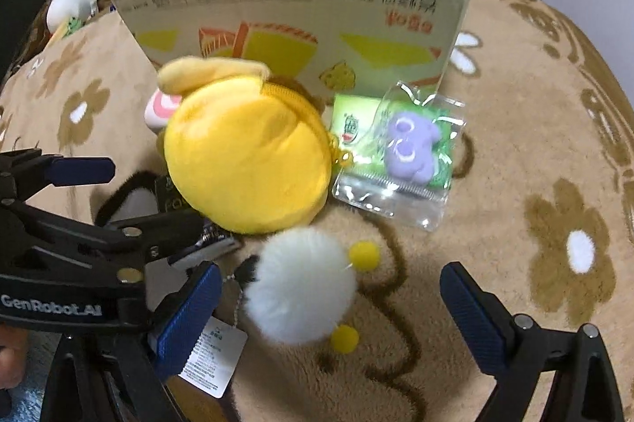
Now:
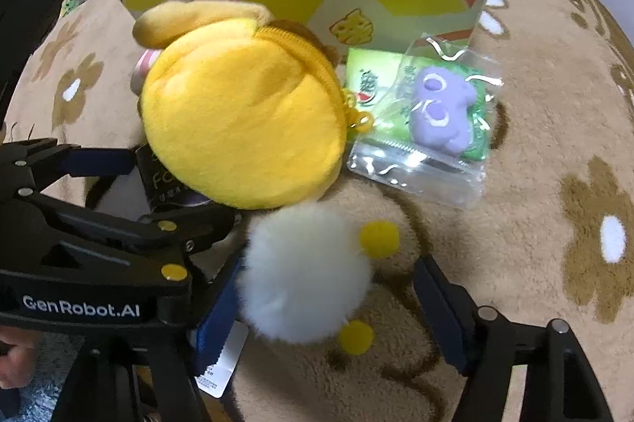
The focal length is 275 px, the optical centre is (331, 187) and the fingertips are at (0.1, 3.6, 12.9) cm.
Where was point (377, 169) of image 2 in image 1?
[356, 196]
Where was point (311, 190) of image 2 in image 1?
[303, 215]
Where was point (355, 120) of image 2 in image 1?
[338, 156]
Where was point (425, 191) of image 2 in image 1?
[396, 215]
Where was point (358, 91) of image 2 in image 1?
[342, 133]
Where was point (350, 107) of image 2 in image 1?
[334, 147]
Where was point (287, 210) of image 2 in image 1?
[285, 232]
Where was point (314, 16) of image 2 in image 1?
[306, 67]
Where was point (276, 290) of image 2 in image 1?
[281, 299]
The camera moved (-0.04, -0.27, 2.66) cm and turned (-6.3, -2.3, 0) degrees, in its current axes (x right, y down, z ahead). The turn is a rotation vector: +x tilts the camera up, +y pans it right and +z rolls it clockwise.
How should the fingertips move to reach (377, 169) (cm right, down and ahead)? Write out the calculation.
Same point in image 1: (356, 196)
Lens distortion: small
With the camera's turn undone = (356, 196) rotated by (6.3, 2.3, 0) degrees = (367, 166)
Shift in x = 367 − 377 = -10 px
Pixels from centre = 367 − 331 = 36 px
Depth = (focal length × move right − pixels from centre × move ahead) / shift = (275 × (-0.04) − 36 × 2.66) / (-10) = (-11 − 95.76) / (-10) = -106.76 / (-10) = 10.7 cm
Right of the camera = (x − centre x) × depth / focal length = (377 − 331) × 10.7 / 275 = 1.8 cm
Down from the camera = (y − centre y) × depth / focal length = (169 − 187) × 10.7 / 275 = -0.7 cm
Offset = (right, down, depth) − fingertips = (1.8, -0.7, 10.7) − (0.1, 3.6, 12.9) = (1.7, -4.3, -2.2) cm
If I closed now, would that point be between the fingertips? no
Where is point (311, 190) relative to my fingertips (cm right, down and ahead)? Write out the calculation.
Same point in image 1: (303, 215)
Lens distortion: small
With the camera's turn undone = (303, 215) rotated by (6.3, 2.3, 0) degrees = (314, 185)
Shift in y = 185 − 190 = -5 px, too small to triangulate
Estimated depth ≈ 11.9 cm
Right of the camera = (x − centre x) × depth / focal length = (311 − 331) × 11.9 / 275 = -0.9 cm
Down from the camera = (y − centre y) × depth / focal length = (190 − 187) × 11.9 / 275 = 0.1 cm
Offset = (right, down, depth) − fingertips = (-0.9, 0.1, 11.9) − (0.1, 3.6, 12.9) = (-1.0, -3.5, -1.0) cm
If I closed now, would that point be between the fingertips? no
